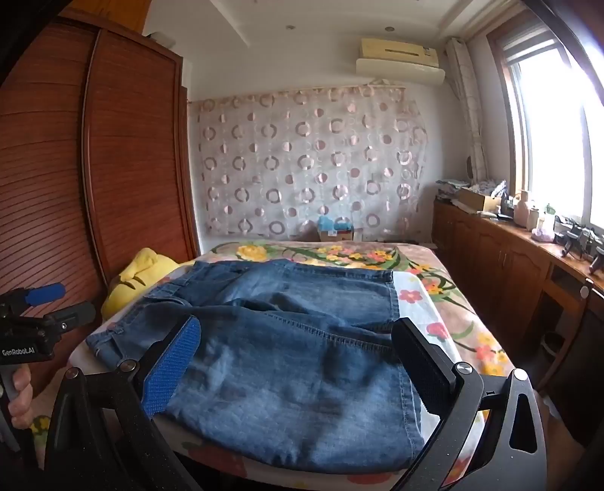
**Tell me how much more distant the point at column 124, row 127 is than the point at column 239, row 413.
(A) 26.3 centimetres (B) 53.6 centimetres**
B

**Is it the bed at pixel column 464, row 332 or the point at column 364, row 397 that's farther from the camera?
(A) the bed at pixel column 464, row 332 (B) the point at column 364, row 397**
A

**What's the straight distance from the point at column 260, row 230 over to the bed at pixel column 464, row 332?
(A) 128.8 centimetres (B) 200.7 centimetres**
B

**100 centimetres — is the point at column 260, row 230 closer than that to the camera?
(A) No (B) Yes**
A

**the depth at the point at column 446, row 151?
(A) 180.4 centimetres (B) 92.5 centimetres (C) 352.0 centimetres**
A

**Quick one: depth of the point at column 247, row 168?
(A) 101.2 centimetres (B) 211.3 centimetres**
B

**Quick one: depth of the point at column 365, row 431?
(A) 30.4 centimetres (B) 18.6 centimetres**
B

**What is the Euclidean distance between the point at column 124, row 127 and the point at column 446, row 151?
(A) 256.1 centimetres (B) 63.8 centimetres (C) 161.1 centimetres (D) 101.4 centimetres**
A

